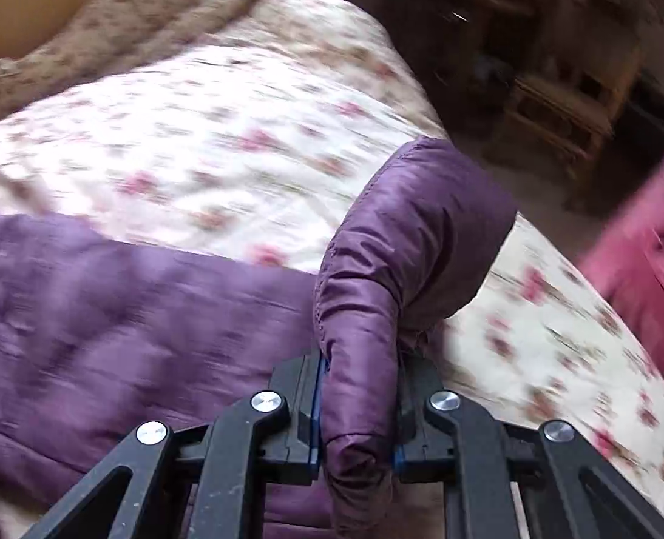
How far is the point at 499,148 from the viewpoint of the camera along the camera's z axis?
1.238 meters

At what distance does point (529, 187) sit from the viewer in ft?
3.852

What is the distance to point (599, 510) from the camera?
0.045m

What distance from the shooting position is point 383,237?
0.338ft

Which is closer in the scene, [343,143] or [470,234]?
[470,234]

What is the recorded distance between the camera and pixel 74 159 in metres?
0.248

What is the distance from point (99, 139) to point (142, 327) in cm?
20.9

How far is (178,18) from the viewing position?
63.9 cm

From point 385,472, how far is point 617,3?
254.5 centimetres

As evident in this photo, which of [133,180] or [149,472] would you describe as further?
[133,180]

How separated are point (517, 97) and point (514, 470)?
49.05 inches

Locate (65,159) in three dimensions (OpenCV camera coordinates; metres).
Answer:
(-0.227, -0.087, 0.246)

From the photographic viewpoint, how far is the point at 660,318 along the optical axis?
32.1 cm

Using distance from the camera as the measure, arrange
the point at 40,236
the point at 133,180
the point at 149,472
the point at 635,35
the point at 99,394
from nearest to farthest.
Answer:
the point at 149,472, the point at 99,394, the point at 40,236, the point at 133,180, the point at 635,35

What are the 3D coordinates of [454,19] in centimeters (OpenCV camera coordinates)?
(43.8, -89.7, 106.8)

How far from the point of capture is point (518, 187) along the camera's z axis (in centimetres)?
116.4

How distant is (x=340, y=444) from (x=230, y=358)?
106mm

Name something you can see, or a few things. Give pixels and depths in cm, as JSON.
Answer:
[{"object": "quilt", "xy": [241, 125], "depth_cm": 29.1}, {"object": "jacket", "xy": [45, 294], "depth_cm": 16.3}, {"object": "wooden stand", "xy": [561, 100], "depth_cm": 91.9}]
